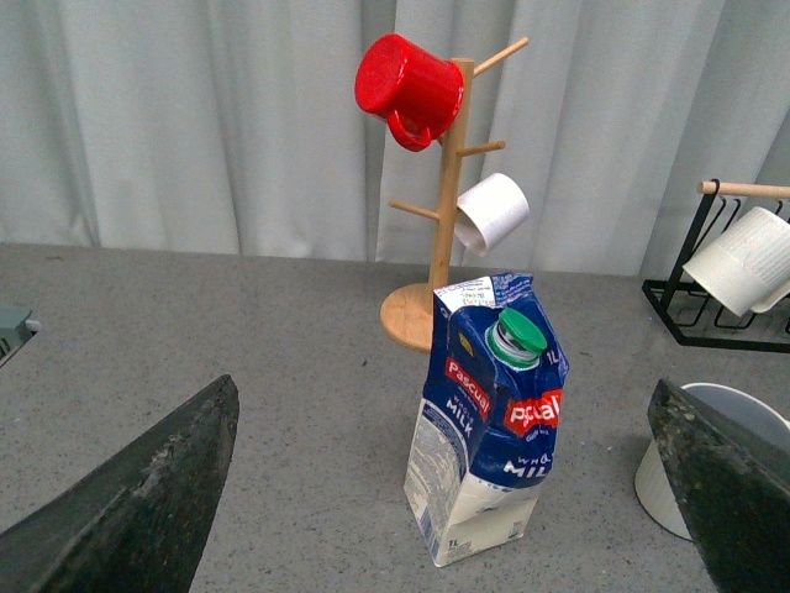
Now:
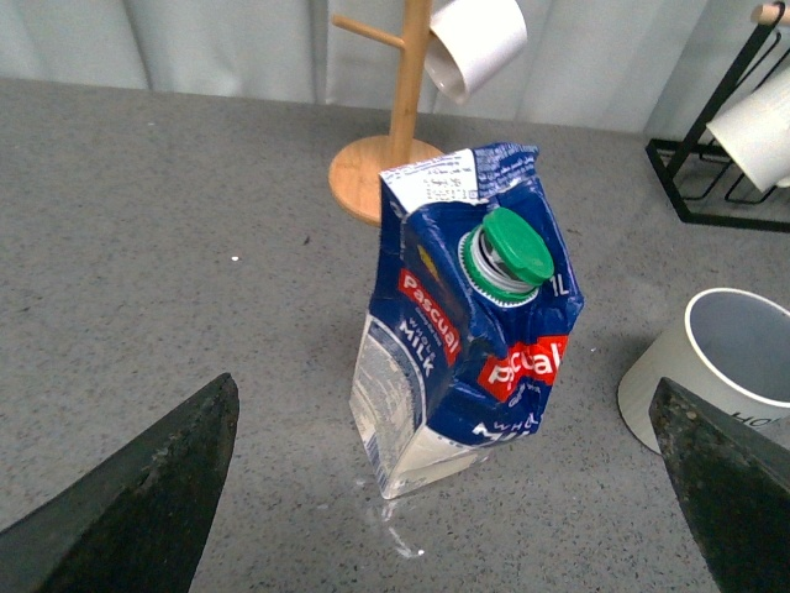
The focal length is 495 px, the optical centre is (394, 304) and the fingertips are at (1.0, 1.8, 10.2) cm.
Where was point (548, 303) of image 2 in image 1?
[547, 369]
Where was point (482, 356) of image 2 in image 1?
[504, 403]
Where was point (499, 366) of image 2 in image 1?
[516, 407]
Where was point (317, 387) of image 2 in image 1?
[377, 475]
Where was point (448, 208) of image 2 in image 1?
[476, 309]
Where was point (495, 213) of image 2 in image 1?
[506, 310]
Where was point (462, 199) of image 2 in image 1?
[485, 305]
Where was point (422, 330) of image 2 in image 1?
[463, 402]
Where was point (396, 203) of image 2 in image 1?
[444, 307]
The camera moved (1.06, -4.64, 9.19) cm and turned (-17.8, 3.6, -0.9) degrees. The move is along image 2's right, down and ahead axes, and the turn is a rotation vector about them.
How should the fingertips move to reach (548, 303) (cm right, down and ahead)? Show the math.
In image 1: (547, 369)
Lens distortion: small
Without the rotation = (547, 369) rotated by (17.8, -3.6, 0.9) degrees = (514, 216)
Parallax in y = 216 − 303 = -87 px
Pixels from centre = 216 − 304 = -88 px
Depth = (focal length × move down − pixels from centre × move ahead) / parallax = (495 × (-4.64) − (-88) × 9.19) / (-87) = (-2296.8 − (-808.72)) / (-87) = -1488.08 / (-87) = 17.1 cm
Right of the camera = (x − centre x) × depth / focal length = (548 − 394) × 17.1 / 495 = 5.3 cm
Down from the camera = (y − centre y) × depth / focal length = (303 − 304) × 17.1 / 495 = 0.0 cm
Offset = (right, down, depth) − fingertips = (5.3, 0.0, 17.1) − (1.0, 1.8, 10.2) = (4.3, -1.8, 6.9) cm
Between the fingers? no
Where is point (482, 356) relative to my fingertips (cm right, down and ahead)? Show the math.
In image 1: (504, 403)
Lens distortion: small
Without the rotation = (504, 403) rotated by (17.8, -3.6, 0.9) degrees = (470, 249)
Parallax in y = 249 − 356 = -107 px
Pixels from centre = 249 − 304 = -55 px
Depth = (focal length × move down − pixels from centre × move ahead) / parallax = (495 × (-4.64) − (-55) × 9.19) / (-107) = (-2296.8 − (-505.45)) / (-107) = -1791.35 / (-107) = 16.7 cm
Right of the camera = (x − centre x) × depth / focal length = (482 − 394) × 16.7 / 495 = 3.0 cm
Down from the camera = (y − centre y) × depth / focal length = (356 − 304) × 16.7 / 495 = 1.8 cm
Offset = (right, down, depth) − fingertips = (3.0, 1.8, 16.7) − (1.0, 1.8, 10.2) = (2.0, 0.0, 6.5) cm
Between the fingers? no
